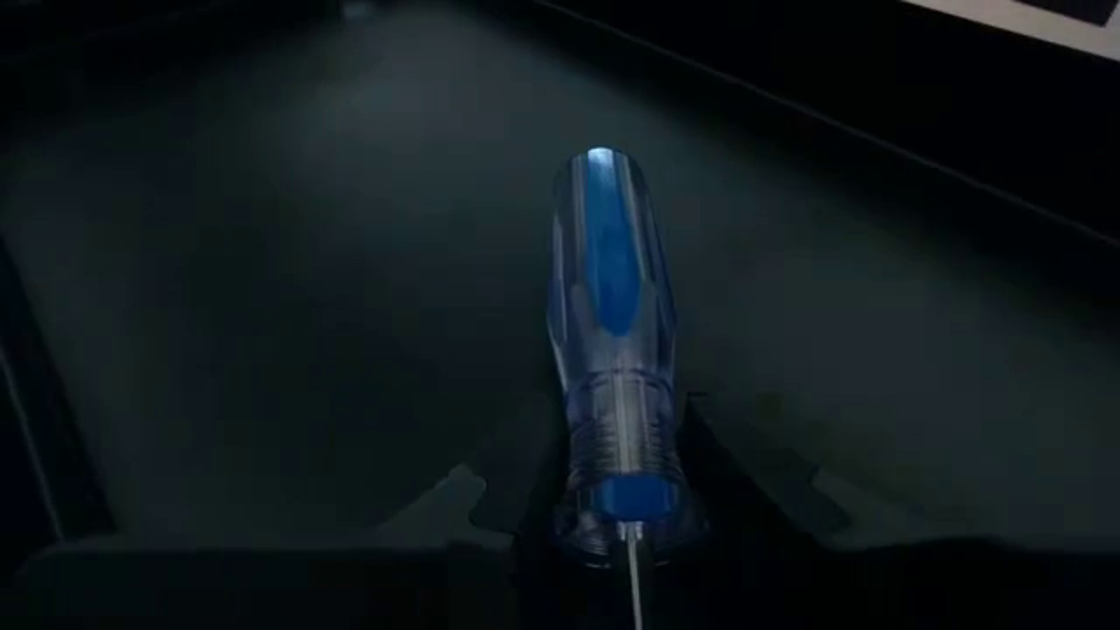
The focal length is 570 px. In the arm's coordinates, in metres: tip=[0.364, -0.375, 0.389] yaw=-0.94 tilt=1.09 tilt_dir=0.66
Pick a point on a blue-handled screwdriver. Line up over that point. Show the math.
Blue-handled screwdriver: at (609, 333)
Spot straight below the gripper: (619, 412)
Gap right in the image ≈ -0.002 m
Gap up in the image ≈ 0.004 m
Image right, in the arm's axes = (cos(yaw), sin(yaw)) = (cos(-0.94), sin(-0.94)) = (0.590, -0.808)
Image up, in the arm's axes = (-sin(yaw), cos(yaw)) = (0.808, 0.590)
Move = gap right × image right + gap up × image up = -0.002 × (0.590, -0.808) + 0.004 × (0.808, 0.590) = (0.002, 0.004) m
Goal = tip + move = (0.364, -0.375) + (0.002, 0.004) = (0.366, -0.371) m
Distance to move = √(0.002² + 0.004²) = 0.004 m
Lined up to begin with (within 0.02 m)? 0.004 < 0.02, so yes
